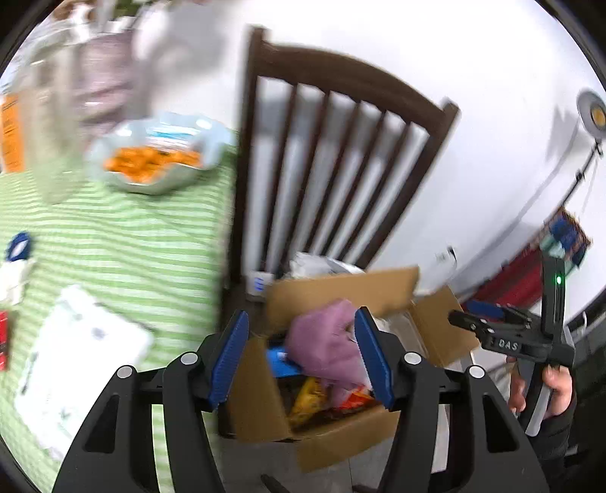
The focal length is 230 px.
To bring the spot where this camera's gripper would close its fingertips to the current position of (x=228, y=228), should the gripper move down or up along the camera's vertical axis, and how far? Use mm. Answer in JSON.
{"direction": "up", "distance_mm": 70}

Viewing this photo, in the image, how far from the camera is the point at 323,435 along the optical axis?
229 mm

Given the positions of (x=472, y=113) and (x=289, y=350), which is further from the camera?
(x=472, y=113)

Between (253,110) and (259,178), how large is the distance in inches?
5.26

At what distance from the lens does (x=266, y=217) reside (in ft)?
1.525

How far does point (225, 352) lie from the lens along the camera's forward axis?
0.081m

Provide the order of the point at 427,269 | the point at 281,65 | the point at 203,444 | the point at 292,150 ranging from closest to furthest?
1. the point at 203,444
2. the point at 281,65
3. the point at 292,150
4. the point at 427,269

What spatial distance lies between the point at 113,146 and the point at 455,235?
1.092 m

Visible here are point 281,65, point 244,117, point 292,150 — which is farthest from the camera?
point 292,150

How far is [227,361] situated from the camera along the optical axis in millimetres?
82

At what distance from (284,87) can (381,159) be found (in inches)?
9.44

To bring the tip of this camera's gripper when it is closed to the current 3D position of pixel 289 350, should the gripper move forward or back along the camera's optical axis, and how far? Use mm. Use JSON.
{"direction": "forward", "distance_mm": 152}

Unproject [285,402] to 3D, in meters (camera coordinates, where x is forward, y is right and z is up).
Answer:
(0.269, -0.020, -0.199)

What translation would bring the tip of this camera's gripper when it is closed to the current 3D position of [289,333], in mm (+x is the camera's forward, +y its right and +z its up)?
(169, -14, -70)

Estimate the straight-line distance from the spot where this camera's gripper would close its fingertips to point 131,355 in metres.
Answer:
0.144

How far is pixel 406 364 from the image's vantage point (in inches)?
2.72

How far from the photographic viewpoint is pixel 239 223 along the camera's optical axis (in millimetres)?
452

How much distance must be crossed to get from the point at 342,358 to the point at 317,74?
42.0 cm

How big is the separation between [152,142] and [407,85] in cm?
42.5

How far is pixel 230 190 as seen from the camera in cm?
33.1

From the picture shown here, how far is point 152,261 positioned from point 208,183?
146 millimetres

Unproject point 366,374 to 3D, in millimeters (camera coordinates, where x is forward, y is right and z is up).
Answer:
(320, 104, -187)

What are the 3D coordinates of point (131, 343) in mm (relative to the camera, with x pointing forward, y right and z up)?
(144, -138, -72)

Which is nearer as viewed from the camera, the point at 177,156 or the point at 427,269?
the point at 177,156

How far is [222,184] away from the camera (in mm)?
313

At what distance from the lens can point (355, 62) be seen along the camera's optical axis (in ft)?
0.860

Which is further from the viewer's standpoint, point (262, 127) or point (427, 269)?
point (427, 269)
